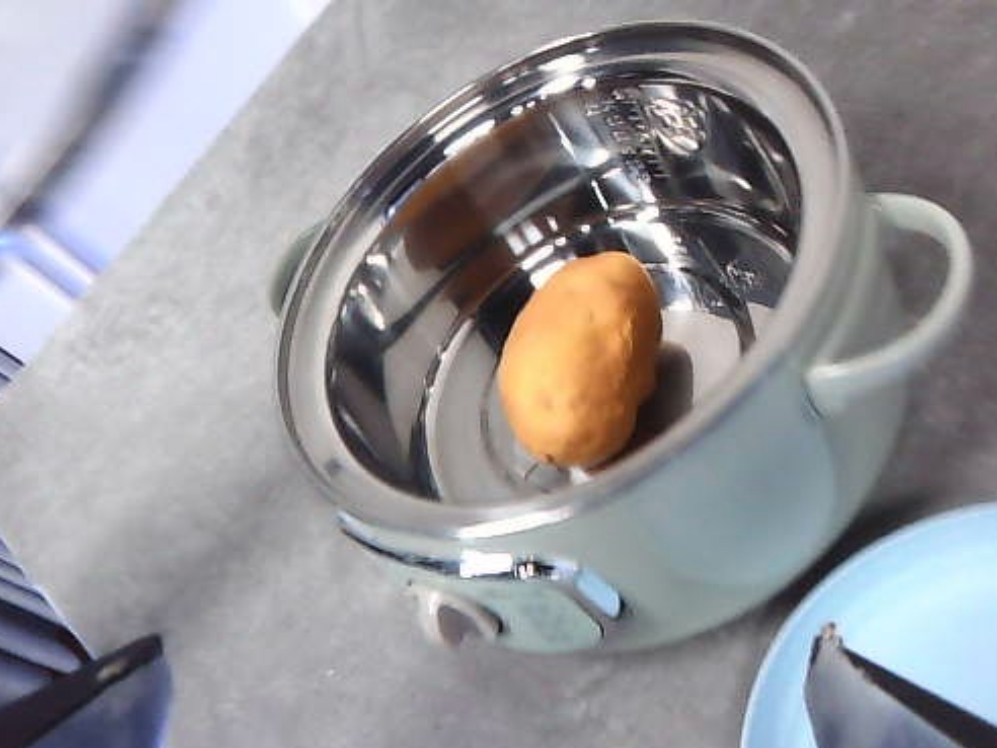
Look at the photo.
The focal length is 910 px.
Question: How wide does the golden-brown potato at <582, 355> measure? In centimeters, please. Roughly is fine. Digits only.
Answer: 6

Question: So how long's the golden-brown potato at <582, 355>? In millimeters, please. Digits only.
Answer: 94

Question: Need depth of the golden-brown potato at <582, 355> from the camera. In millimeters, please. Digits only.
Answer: 360

